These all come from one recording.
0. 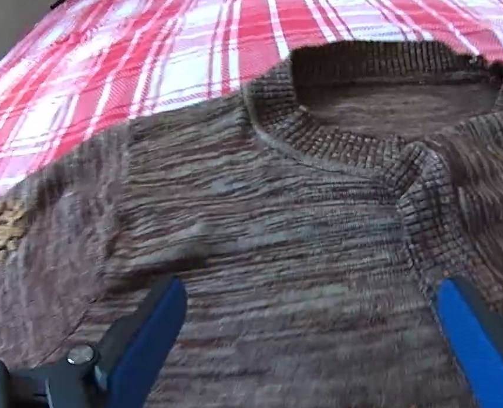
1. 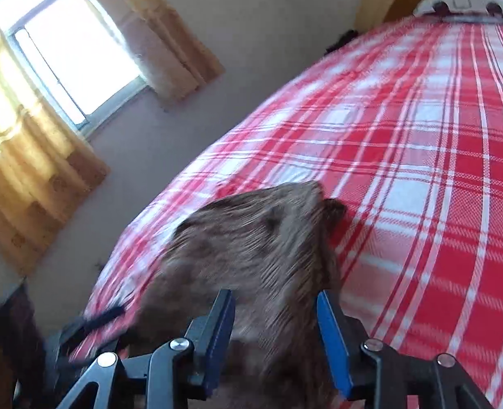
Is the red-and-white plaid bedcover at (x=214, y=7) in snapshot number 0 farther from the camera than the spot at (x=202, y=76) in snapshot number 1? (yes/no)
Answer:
No.
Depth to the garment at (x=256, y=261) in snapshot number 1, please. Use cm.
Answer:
21.3
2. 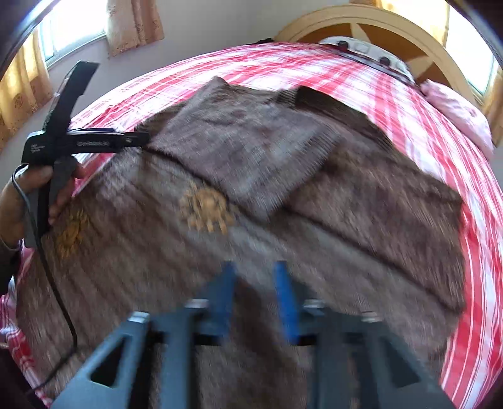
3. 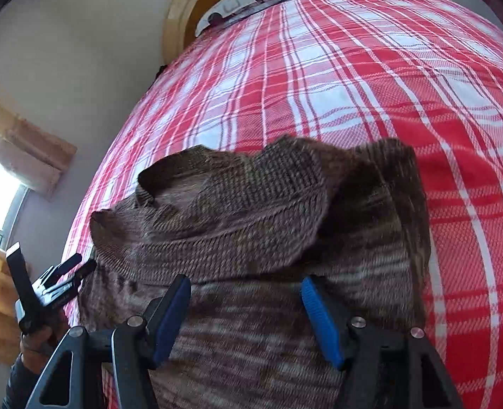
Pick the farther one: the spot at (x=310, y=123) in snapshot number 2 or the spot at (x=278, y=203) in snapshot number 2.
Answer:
spot at (x=310, y=123) in snapshot number 2
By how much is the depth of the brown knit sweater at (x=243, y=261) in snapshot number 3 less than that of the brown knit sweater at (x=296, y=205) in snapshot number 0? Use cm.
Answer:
3.3
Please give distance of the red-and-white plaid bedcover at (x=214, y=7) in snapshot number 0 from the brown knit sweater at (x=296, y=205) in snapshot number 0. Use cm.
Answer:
34.7
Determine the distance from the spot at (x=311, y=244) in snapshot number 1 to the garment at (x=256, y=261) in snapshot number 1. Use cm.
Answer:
5.3
